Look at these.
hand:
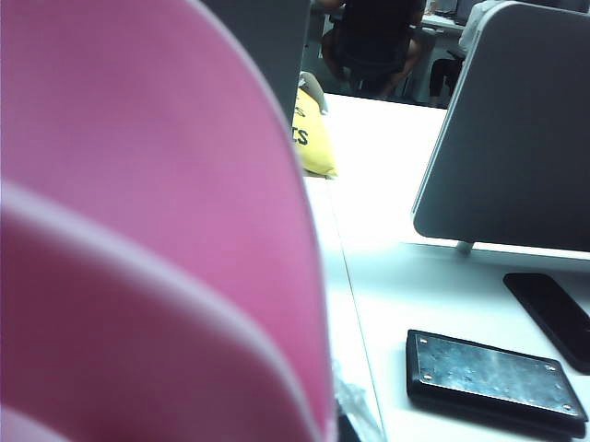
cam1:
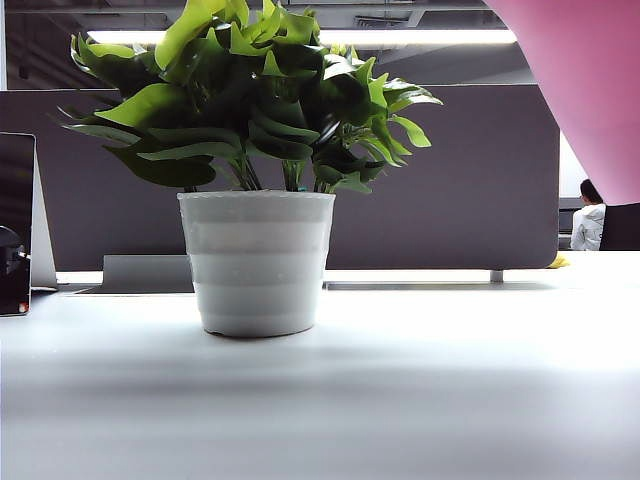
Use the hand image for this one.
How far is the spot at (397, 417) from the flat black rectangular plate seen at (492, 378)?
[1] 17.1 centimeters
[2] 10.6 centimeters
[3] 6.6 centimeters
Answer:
2
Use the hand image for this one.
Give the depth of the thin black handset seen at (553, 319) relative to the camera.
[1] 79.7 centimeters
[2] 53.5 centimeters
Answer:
2
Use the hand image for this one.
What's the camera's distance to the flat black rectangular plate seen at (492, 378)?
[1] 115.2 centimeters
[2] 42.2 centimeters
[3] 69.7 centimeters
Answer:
2
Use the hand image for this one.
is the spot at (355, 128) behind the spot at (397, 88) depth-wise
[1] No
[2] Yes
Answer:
1
